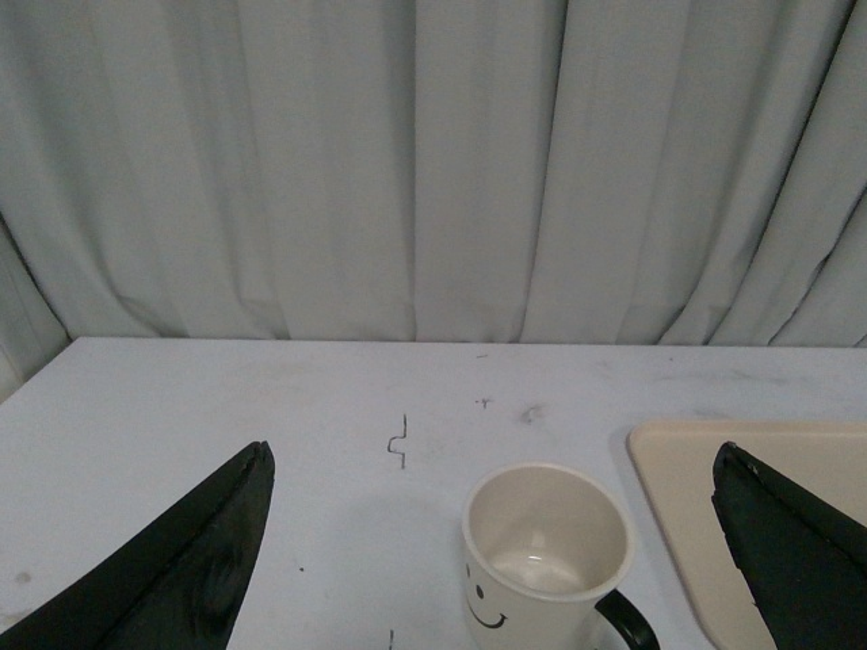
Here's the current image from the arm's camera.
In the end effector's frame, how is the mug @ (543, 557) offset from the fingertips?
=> Right 6.9 centimetres, then down 25.7 centimetres, then forward 17.1 centimetres.
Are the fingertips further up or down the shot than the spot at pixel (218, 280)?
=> Down.
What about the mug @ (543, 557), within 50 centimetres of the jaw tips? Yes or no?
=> Yes.
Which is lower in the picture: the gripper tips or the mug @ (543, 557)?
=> The mug @ (543, 557).
